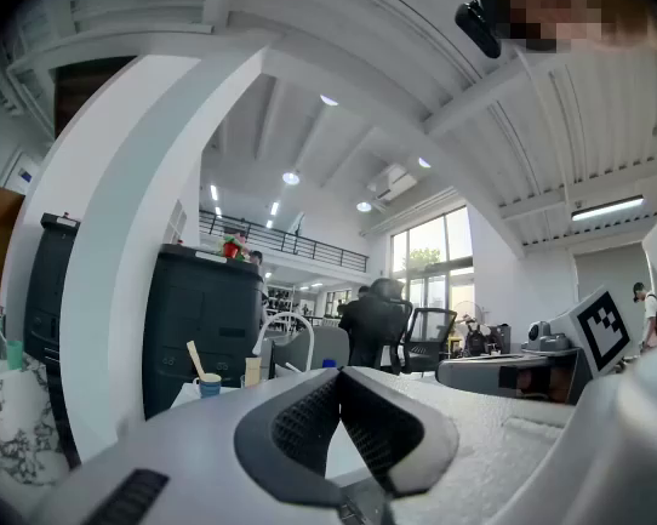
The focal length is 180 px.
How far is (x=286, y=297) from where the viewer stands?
6.474 m

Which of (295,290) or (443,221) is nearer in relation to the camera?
(443,221)

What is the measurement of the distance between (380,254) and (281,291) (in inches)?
161.67

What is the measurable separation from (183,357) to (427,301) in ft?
19.675

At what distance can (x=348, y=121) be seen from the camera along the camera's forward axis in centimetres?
429.3

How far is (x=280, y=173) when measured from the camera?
6148 millimetres

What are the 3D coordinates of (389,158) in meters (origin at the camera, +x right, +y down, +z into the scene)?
(1.844, -3.253, 5.082)

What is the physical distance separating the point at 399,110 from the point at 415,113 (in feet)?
0.810

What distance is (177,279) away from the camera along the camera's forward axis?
66.2cm

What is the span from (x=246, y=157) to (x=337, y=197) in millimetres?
3615

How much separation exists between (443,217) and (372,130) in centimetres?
344.7

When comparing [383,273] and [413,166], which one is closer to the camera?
[413,166]

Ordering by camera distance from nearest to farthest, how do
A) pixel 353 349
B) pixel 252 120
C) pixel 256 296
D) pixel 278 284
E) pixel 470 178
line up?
pixel 256 296 → pixel 353 349 → pixel 470 178 → pixel 252 120 → pixel 278 284

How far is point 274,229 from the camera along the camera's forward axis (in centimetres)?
653.5

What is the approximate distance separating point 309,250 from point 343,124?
14.140 ft

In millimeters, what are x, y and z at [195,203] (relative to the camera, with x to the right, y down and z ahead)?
(-2373, -1083, 2847)

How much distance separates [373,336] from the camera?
130.5 centimetres

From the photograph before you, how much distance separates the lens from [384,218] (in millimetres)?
6695

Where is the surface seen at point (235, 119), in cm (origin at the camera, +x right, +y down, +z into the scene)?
(-273.5, -419.2, 434.0)

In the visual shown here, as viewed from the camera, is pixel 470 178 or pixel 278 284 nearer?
pixel 470 178

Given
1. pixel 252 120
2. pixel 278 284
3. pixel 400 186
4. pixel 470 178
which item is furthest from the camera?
pixel 278 284

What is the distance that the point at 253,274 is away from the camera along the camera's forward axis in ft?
2.757

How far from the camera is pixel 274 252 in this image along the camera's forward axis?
20.174 feet
